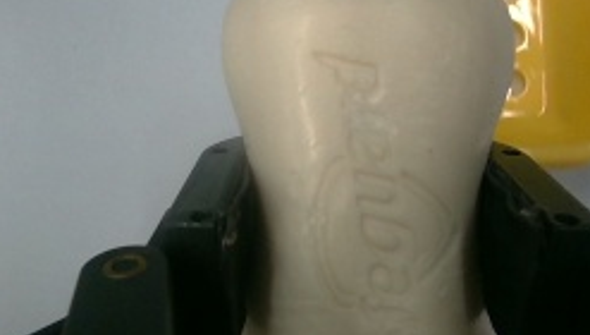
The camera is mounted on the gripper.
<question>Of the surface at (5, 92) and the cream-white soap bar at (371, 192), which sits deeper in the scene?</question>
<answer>surface at (5, 92)</answer>
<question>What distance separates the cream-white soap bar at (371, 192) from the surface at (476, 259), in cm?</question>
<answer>2.4</answer>
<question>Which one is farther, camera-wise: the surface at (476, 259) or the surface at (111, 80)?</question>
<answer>surface at (111, 80)</answer>
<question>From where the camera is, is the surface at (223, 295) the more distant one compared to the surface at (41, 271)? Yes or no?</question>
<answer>no</answer>
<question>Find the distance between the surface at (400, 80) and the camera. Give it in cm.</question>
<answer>6.7</answer>
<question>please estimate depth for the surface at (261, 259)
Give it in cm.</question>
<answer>7.8</answer>
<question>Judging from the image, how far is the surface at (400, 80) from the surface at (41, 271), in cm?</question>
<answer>18.3</answer>
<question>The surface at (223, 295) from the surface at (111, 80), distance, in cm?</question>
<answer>15.4</answer>
